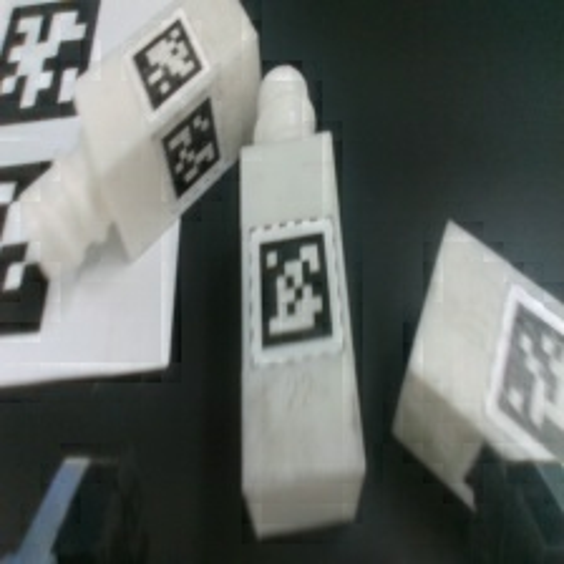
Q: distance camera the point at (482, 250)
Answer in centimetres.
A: 11.6
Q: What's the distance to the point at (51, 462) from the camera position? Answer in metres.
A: 0.134
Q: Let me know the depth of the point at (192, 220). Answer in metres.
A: 0.162
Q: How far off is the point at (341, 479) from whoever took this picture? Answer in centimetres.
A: 10.0
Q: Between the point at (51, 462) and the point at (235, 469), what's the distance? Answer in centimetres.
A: 6.2
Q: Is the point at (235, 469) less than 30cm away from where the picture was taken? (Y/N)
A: Y
